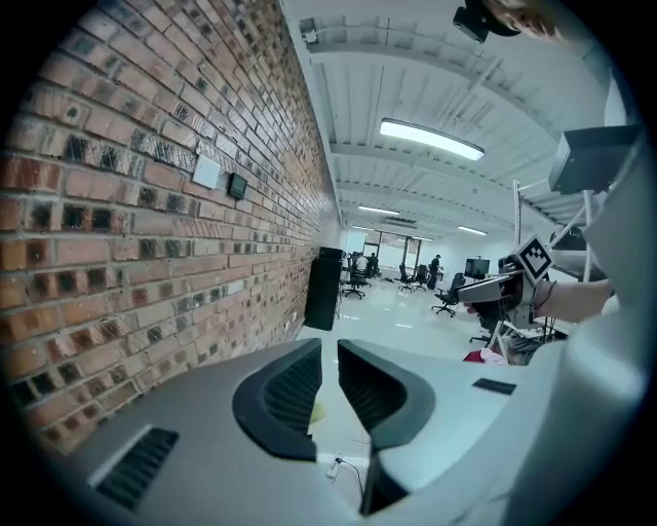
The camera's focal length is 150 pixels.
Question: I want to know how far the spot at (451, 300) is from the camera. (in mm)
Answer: About 3549 mm from the camera.

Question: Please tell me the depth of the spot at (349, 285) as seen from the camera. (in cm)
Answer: 536.3 cm from the camera.

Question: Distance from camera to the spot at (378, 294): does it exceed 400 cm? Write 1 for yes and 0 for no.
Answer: 1

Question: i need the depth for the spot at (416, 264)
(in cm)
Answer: Close to 550.6 cm.

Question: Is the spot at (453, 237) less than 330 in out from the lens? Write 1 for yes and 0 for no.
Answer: 1

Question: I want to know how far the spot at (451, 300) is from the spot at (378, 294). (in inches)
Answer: The distance is about 91.5 in.

